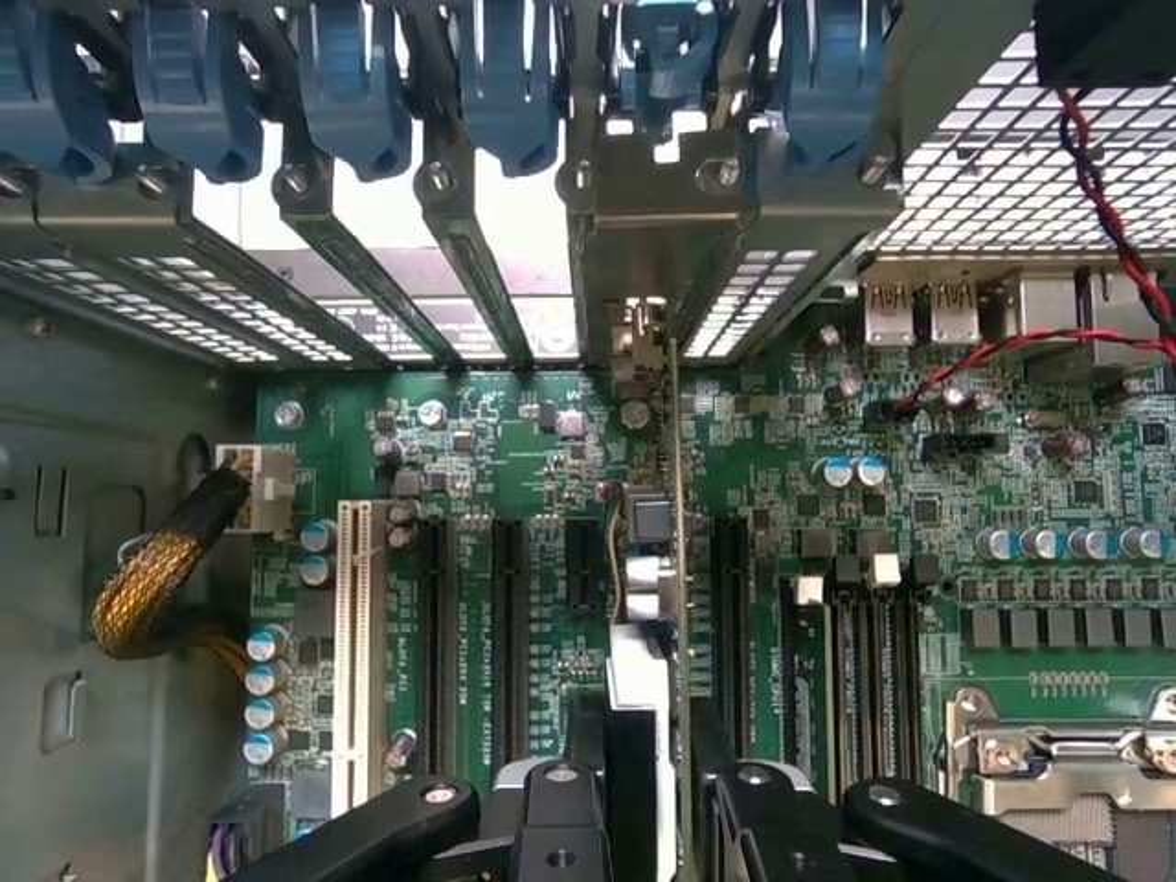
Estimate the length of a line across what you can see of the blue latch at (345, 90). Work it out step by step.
True size: about 1.2 cm
Edges: (302, 97), (400, 82)
Apparent size = sqrt((400 - 302)^2 + (97 - 82)^2) = 99 px
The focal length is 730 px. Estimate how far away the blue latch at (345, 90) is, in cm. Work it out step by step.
Depth = focal length * true size / apparent size = 730 * 1.2 / 99 = 8.8 cm
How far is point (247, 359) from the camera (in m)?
0.195
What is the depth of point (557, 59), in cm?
9.2
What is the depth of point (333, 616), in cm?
20.2
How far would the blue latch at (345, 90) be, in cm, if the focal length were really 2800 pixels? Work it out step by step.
Depth = focal length * true size / apparent size = 2800 * 1.2 / 99 = 33.9 cm
